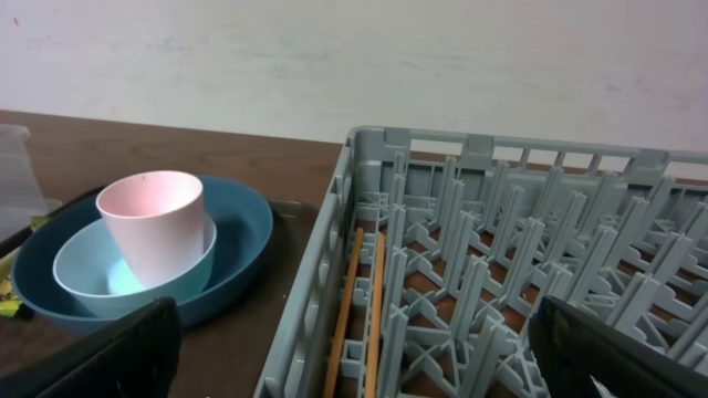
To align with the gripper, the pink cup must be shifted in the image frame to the right.
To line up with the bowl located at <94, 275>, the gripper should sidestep left.
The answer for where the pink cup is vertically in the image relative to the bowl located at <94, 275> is up.
